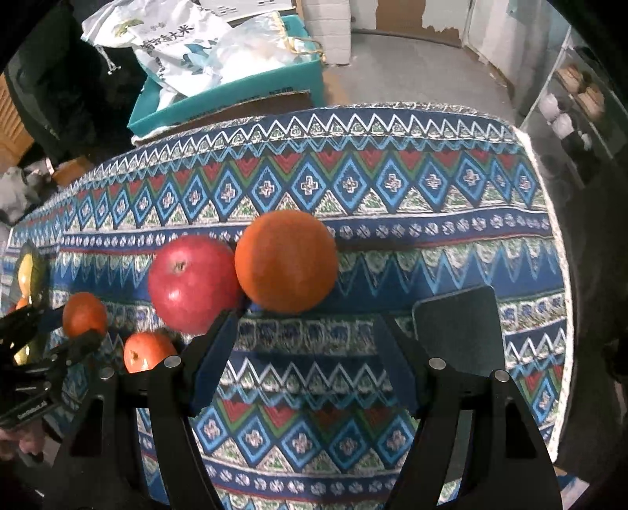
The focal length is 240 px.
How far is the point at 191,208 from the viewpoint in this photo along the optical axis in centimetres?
21.1

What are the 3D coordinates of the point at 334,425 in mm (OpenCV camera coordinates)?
(22, 125, 143)

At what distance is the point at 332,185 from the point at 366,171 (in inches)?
1.27

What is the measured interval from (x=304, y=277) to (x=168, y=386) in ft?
0.304

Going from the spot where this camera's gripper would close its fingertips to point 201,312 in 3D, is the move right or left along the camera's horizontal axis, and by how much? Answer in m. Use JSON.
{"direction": "left", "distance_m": 0.063}

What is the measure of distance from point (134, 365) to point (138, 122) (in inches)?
15.12

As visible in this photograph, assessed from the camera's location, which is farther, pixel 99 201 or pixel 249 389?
pixel 99 201

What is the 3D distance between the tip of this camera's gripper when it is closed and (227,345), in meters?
0.046

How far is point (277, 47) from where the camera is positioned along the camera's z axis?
285 mm

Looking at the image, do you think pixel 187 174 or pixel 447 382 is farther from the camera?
pixel 187 174

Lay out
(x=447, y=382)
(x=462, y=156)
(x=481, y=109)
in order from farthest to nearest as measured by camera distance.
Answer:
(x=481, y=109) → (x=462, y=156) → (x=447, y=382)

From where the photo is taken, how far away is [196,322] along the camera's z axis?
13.7cm

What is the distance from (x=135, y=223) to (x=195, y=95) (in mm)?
225

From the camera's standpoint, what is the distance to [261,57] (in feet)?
0.987

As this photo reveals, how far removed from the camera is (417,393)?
6.1cm

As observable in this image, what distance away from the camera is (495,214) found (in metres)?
0.152

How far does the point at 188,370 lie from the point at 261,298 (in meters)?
0.075

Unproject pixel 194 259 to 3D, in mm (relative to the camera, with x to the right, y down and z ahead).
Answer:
(-67, 4, 137)

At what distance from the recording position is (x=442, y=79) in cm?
73.9

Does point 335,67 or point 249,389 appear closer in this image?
point 249,389

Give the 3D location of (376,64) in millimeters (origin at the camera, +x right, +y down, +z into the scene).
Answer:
(325, -849, 800)

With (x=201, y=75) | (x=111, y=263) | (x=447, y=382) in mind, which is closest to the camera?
(x=447, y=382)

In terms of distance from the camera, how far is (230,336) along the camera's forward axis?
10.4 cm

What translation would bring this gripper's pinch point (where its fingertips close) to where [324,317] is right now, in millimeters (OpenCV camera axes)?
(14, 10, 45)

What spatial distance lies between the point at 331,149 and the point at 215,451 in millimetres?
273

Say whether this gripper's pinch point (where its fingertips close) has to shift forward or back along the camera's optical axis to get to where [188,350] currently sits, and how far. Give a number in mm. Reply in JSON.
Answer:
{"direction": "back", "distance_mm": 50}

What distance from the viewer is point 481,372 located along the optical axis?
126mm
